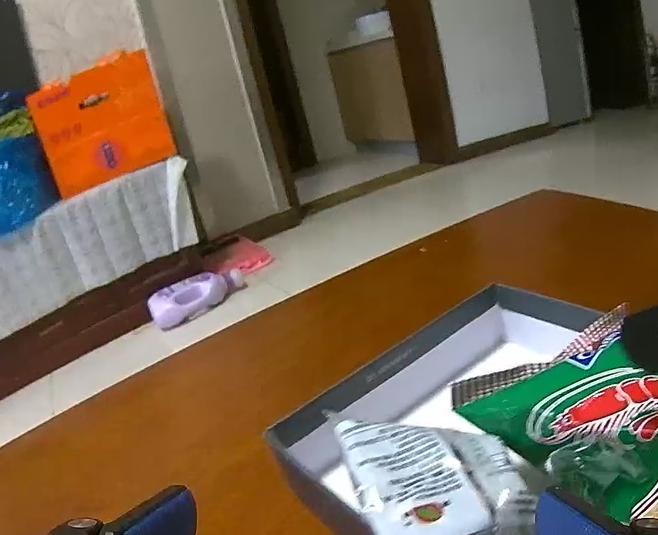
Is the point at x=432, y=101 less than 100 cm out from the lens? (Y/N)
N.
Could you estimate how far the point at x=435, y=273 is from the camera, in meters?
About 0.450 m from the camera.
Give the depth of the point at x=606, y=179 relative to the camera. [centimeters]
It's roughly 207.3 cm from the lens.
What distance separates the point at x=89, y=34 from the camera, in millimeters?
The camera is 1801 mm from the point at x=89, y=34.
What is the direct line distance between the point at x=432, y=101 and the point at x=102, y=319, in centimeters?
About 197.9 cm, straight-line.
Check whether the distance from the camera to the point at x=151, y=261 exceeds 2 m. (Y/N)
N.
